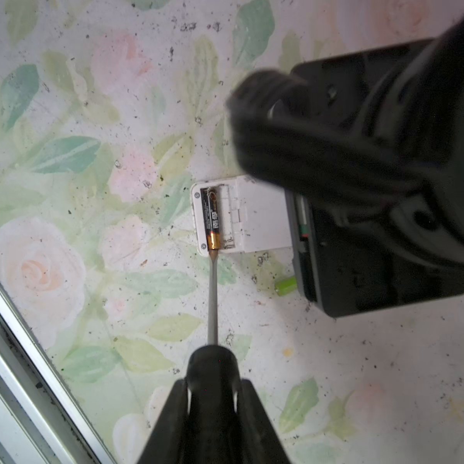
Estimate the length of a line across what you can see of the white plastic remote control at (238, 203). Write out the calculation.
Actual span ≈ 5.3 cm
Edges: (235, 177), (245, 251)
Apparent span = √((245 − 235)² + (251 − 177)²) = 75 px
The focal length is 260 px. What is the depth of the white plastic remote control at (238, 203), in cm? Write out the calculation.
Distance from the camera = focal length × actual span ÷ apparent span = 260 × 5.3 ÷ 75 = 18.4 cm
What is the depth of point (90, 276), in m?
0.205
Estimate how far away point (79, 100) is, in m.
0.194
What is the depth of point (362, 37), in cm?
20.8
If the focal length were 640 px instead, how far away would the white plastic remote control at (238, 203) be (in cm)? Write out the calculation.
Distance from the camera = focal length × actual span ÷ apparent span = 640 × 5.3 ÷ 75 = 45.2 cm
